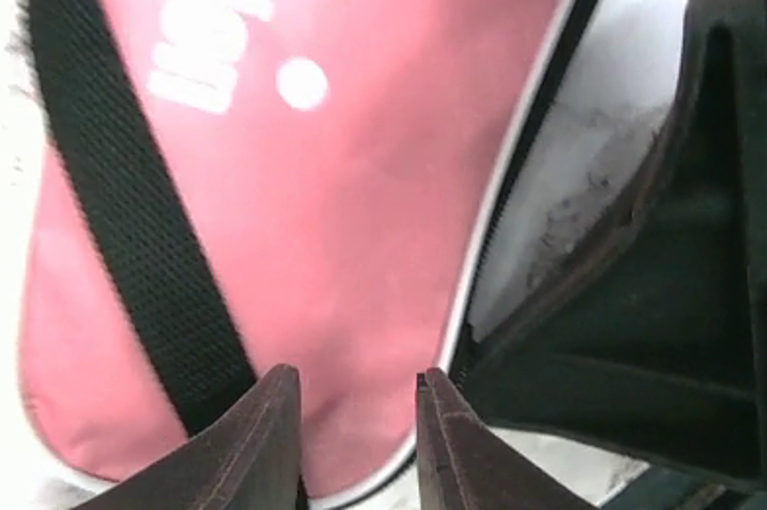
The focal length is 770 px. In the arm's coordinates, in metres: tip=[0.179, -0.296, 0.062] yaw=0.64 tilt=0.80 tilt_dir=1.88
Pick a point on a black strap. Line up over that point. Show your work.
Black strap: pixel (100, 133)
Spot straight below the gripper: (313, 346)
Offset right in the picture ≈ -0.047 m
Offset up in the picture ≈ 0.051 m
Picture right, in the arm's axes = (cos(yaw), sin(yaw)) = (cos(0.64), sin(0.64)) = (0.802, 0.597)
Picture up, in the arm's axes = (-sin(yaw), cos(yaw)) = (-0.597, 0.802)
Move = offset right × picture right + offset up × picture up = -0.047 × (0.802, 0.597) + 0.051 × (-0.597, 0.802) = (-0.068, 0.013) m
Target = tip + move = (0.179, -0.296) + (-0.068, 0.013) = (0.111, -0.283) m
Distance to move = √((-0.068)² + 0.013²) = 0.069 m
Lined up before the move (within 0.02 m)? 0.069 ≥ 0.02, so no
